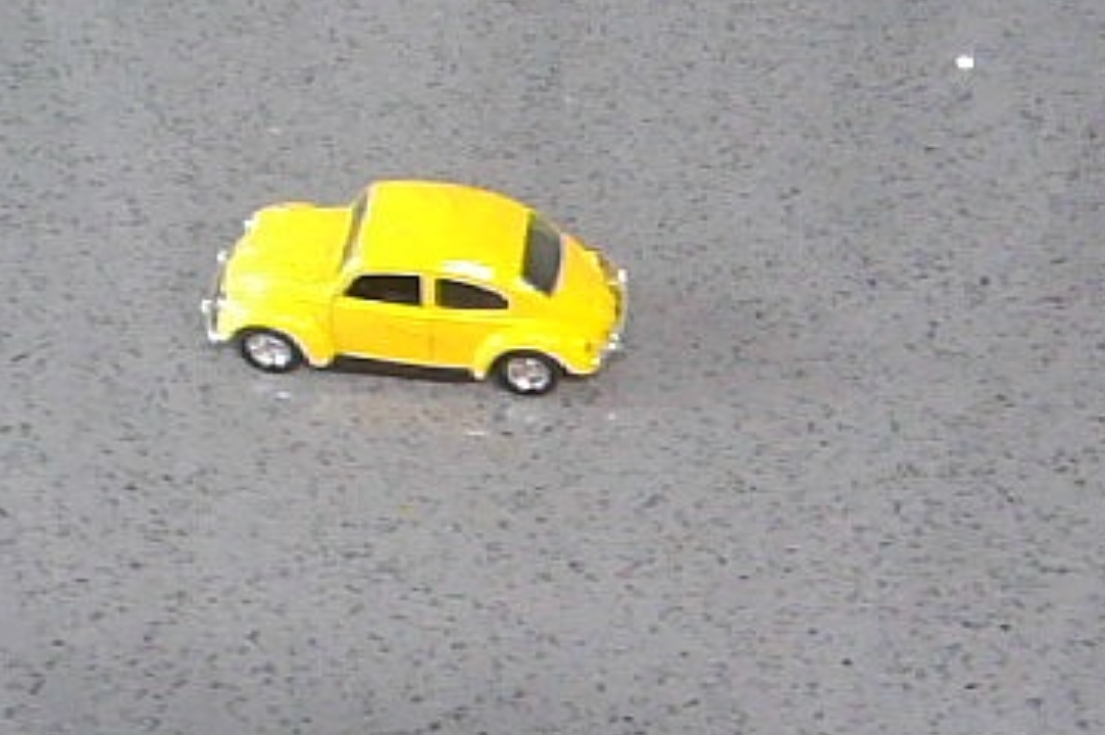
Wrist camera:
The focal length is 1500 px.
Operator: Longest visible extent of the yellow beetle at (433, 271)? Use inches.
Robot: Around 4.2 inches.
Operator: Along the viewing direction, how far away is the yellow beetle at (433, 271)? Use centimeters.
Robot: Around 38.2 centimeters.
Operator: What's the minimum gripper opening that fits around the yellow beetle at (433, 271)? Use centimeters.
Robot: Around 4.7 centimeters.
